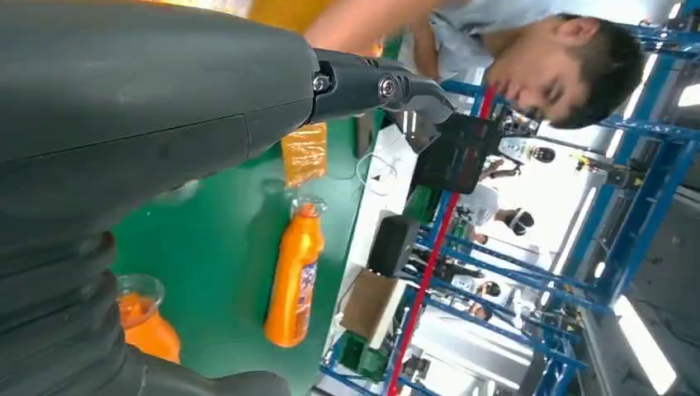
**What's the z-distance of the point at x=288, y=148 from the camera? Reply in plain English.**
Roughly 0.488 meters from the viewpoint.

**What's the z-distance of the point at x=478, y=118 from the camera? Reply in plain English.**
Roughly 1.859 meters from the viewpoint.

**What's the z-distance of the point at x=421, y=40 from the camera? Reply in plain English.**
Roughly 0.802 meters from the viewpoint.

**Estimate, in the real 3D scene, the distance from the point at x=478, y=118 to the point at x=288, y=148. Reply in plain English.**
~1.597 meters

